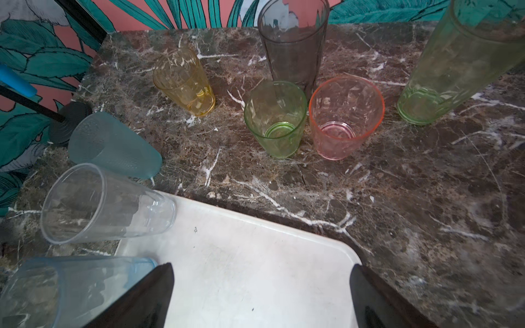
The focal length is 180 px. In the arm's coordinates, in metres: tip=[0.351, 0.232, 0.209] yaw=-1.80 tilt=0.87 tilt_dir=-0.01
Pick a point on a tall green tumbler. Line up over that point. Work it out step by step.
Tall green tumbler: pixel (474, 47)
Where the gripper would land: (290, 256)
Offset right in the image: about 0.186 m
Offset up in the image: about 0.168 m
Image right, in the arm's axes = (cos(yaw), sin(yaw)) = (cos(-1.80), sin(-1.80)) = (-0.227, -0.974)
Image up, in the arm's axes = (-sin(yaw), cos(yaw)) = (0.974, -0.227)
Move = offset right * image right + offset up * image up = 0.186 * (-0.227, -0.974) + 0.168 * (0.974, -0.227) = (0.121, -0.219) m
Target = tip + move = (0.351, 0.232) + (0.121, -0.219) = (0.472, 0.013) m
Distance to move = sqrt(0.121^2 + (-0.219)^2) = 0.250 m
Already lined up (within 0.02 m)? 0.250 >= 0.02, so no
